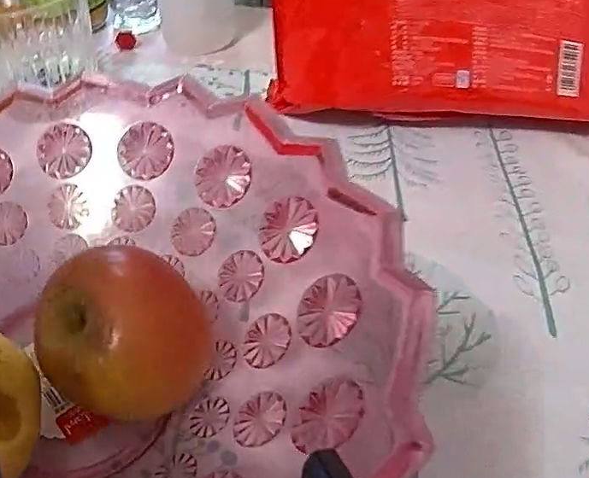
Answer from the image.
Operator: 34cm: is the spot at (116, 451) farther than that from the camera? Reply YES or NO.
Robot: NO.
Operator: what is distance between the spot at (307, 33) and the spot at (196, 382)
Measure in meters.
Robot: About 0.22m.
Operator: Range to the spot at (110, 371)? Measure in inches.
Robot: About 7in.
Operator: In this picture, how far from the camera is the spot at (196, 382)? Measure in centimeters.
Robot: About 19cm.
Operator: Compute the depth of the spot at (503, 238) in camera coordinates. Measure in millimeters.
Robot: About 300mm.
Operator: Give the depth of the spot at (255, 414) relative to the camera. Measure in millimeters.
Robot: About 187mm.
